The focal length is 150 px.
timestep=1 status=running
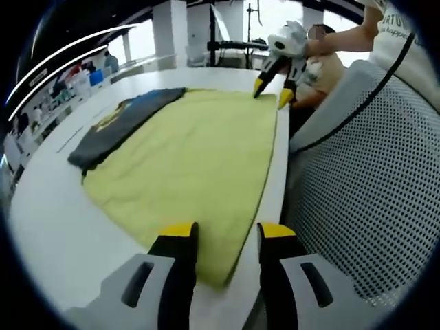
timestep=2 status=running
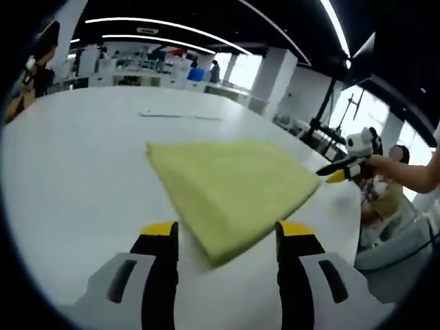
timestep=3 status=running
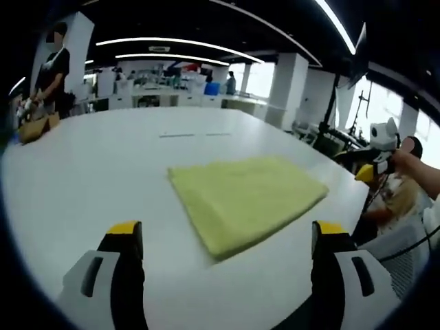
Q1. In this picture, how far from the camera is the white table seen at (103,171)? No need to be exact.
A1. roughly 10 in

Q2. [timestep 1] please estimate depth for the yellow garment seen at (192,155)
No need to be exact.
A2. roughly 7 in

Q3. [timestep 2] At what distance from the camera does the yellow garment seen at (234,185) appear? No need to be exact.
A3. roughly 9 in

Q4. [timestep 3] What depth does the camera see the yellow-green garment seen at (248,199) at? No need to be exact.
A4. roughly 11 in

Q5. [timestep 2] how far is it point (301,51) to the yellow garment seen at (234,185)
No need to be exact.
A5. roughly 185 in

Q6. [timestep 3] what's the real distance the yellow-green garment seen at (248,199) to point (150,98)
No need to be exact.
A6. roughly 199 in

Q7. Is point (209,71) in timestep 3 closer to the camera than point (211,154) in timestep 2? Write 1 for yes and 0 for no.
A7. 0

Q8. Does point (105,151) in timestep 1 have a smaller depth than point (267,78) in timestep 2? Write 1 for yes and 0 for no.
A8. 1

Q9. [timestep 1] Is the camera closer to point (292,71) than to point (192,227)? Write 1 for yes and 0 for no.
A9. 0

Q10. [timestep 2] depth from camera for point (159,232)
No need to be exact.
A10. roughly 4 in

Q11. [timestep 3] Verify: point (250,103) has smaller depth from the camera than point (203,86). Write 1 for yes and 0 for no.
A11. 0

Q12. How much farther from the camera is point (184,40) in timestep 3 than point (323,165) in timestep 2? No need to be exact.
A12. 117 in

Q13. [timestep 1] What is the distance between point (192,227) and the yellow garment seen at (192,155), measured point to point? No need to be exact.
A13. roughly 4 in

